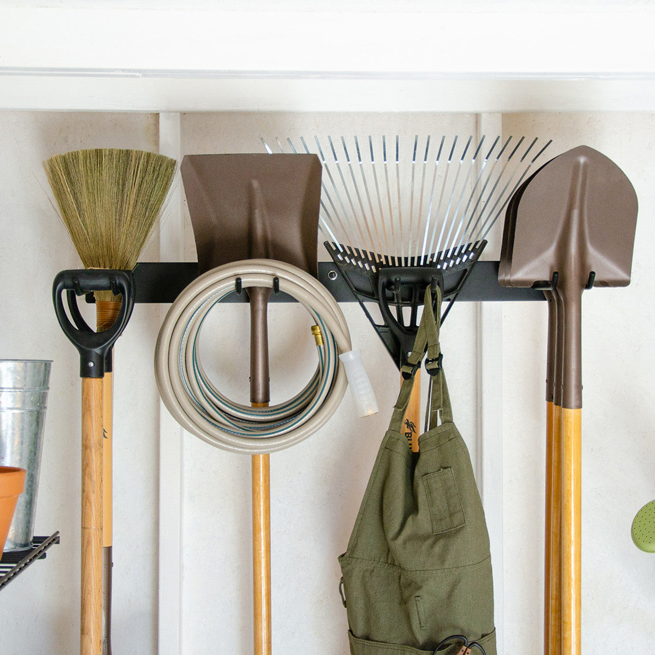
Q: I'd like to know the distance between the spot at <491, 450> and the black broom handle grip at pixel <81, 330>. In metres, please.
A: 0.83m
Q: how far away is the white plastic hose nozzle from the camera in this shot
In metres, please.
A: 1.60m
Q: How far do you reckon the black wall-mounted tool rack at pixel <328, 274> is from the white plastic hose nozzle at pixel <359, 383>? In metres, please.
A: 0.24m
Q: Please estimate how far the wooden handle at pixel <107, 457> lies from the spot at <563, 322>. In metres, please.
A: 0.87m
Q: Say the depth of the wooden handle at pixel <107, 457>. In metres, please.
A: 1.65m
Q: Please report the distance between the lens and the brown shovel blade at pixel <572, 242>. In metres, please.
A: 1.67m
